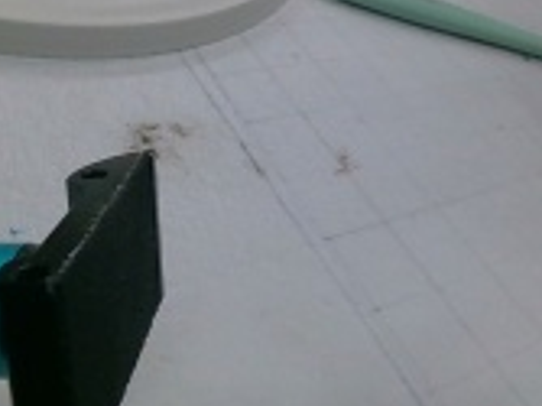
the spatula located at (517, 40) depth (mm): 282
camera distance difference the surface at (287, 60) vs the surface at (287, 287) (mm): 68
foreground pick, the surface at (186, 138) vs the surface at (322, 326): surface at (322, 326)
